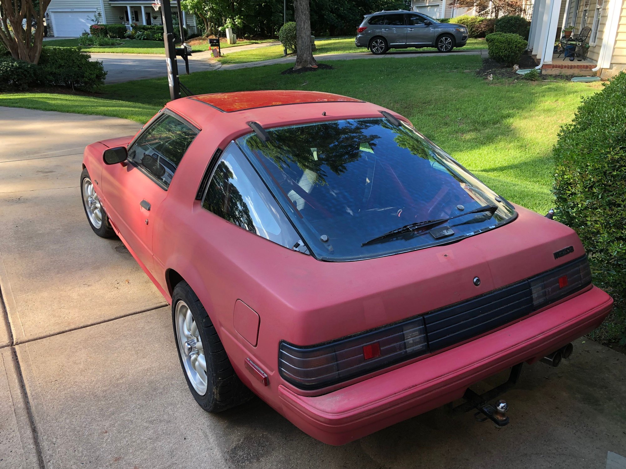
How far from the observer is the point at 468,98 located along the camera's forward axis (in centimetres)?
1192

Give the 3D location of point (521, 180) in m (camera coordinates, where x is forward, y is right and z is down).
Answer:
(7.46, 3.14, -0.81)

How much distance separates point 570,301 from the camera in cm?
258

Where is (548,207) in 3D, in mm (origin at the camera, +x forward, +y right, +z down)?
(5629, 2669, -311)

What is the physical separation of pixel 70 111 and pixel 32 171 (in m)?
5.06

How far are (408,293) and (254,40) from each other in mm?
38744

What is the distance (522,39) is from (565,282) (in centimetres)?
1378

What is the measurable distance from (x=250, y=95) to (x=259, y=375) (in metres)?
2.17

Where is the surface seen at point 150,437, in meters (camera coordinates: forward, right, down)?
(2.59, -0.85, 1.06)

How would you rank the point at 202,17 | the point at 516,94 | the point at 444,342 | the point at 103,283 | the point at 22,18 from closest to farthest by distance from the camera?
the point at 444,342
the point at 103,283
the point at 516,94
the point at 22,18
the point at 202,17

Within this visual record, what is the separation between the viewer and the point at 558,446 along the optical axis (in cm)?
254

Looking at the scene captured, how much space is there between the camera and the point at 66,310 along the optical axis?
3.70 m

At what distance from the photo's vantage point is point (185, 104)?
11.4 feet

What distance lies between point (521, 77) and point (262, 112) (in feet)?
39.2

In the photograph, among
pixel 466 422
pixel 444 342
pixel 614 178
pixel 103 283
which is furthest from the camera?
pixel 103 283

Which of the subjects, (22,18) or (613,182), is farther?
(22,18)

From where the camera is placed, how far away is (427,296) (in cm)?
212

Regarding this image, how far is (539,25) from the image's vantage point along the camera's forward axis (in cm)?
1636

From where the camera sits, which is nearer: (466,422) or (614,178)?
(466,422)

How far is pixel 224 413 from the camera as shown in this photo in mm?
2742

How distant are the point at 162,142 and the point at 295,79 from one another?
14.1m

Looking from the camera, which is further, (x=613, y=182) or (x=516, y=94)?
(x=516, y=94)

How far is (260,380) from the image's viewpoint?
215 cm
